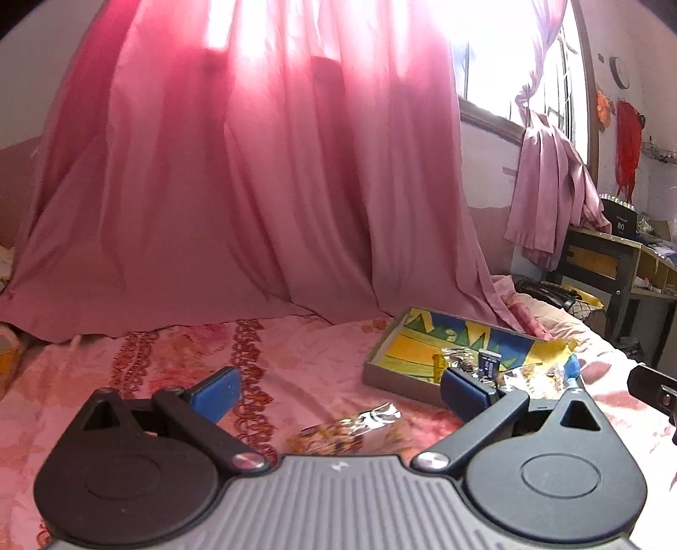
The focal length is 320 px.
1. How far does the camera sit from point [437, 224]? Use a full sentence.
From where the picture was taken, point [437, 224] is about 73.4 centimetres away.
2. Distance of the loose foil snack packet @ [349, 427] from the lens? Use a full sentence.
Along the camera's viewing axis, the loose foil snack packet @ [349, 427] is 30.4 centimetres out.
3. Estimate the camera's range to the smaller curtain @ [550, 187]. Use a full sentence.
The depth of the smaller curtain @ [550, 187] is 80.2 centimetres.
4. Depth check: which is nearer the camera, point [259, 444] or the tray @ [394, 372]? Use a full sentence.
Of the two, point [259, 444] and the tray @ [394, 372], the one nearest the camera is point [259, 444].
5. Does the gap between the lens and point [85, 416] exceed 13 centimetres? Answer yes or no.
no
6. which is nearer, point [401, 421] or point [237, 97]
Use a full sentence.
Of point [401, 421] and point [237, 97], nearest the camera position is point [401, 421].
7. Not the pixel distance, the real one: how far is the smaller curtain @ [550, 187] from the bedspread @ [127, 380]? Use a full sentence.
The Euclidean distance from the smaller curtain @ [550, 187] to the bedspread @ [127, 380] measures 115.6 centimetres.
